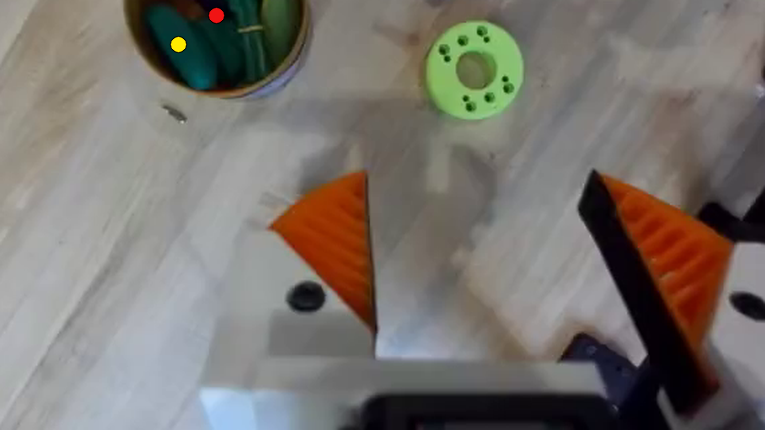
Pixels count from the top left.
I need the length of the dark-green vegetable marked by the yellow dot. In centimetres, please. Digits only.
7.8

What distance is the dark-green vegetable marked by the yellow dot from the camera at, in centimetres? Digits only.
38.9

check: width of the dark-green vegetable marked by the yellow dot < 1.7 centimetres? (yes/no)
No.

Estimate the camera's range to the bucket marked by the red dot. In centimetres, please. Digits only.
43.2

